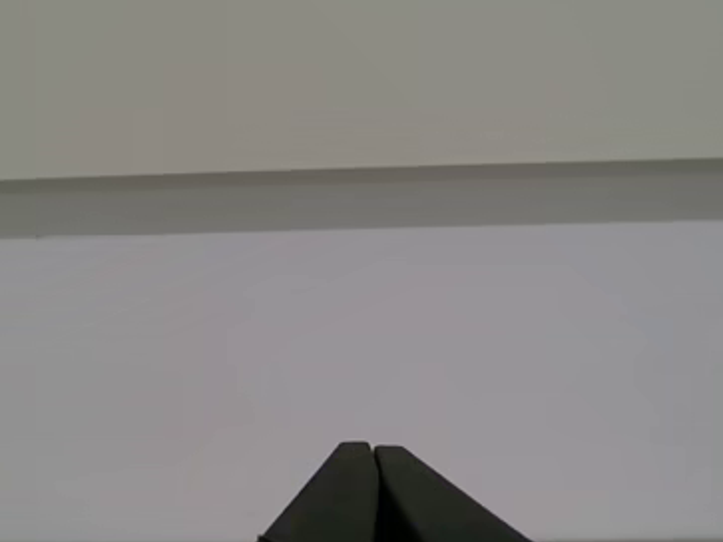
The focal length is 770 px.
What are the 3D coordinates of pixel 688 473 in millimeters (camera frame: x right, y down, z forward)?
(234, 146, 559)

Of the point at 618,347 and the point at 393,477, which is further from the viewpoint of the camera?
the point at 618,347

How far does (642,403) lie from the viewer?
54.1 centimetres

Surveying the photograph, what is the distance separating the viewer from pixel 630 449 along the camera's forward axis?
55.2 cm

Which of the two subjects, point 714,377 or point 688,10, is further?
point 714,377

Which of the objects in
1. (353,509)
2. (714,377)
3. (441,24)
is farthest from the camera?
(714,377)

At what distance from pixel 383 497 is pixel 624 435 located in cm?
50.6

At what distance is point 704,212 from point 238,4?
12.22 inches

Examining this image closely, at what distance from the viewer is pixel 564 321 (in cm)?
52.1

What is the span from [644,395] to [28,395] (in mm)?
431

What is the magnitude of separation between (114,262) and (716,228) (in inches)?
15.19

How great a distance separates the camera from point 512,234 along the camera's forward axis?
0.502 metres

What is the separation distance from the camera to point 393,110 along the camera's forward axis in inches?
17.39

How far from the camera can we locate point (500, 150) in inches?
17.81

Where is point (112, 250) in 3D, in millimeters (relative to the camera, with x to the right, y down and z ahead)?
(-163, -13, 496)

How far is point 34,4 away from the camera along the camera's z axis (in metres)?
0.415

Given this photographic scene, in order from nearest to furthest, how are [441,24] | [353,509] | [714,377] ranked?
[353,509]
[441,24]
[714,377]

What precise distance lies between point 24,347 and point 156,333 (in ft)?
0.307

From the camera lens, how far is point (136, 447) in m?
0.542

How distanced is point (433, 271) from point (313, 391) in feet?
0.385

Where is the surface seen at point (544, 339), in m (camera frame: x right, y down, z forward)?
(0.122, 0.047, 0.525)

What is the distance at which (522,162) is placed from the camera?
456 mm
